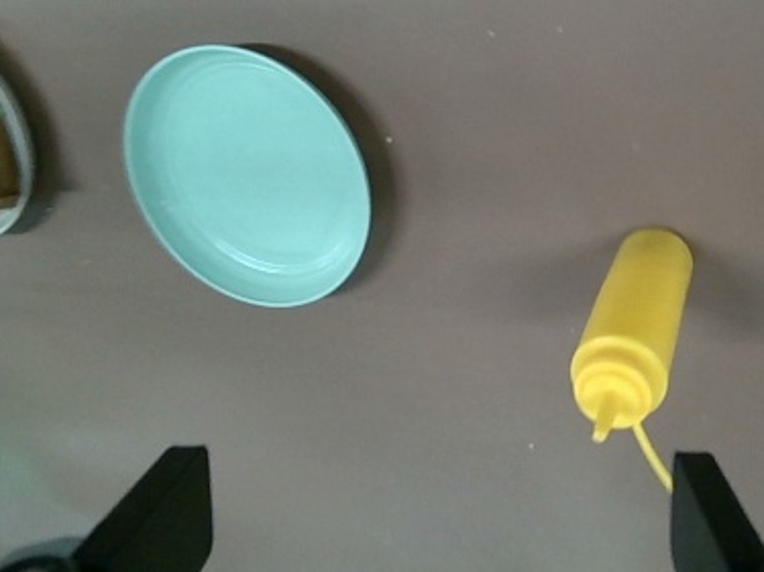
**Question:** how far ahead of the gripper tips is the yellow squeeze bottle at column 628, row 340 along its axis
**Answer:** 21.3cm

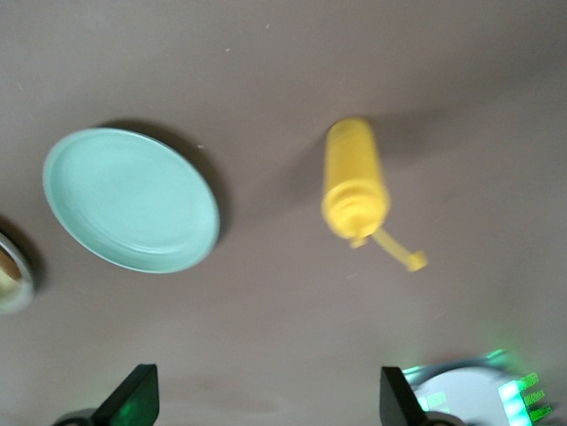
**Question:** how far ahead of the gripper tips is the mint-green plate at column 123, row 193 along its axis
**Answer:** 30.2cm

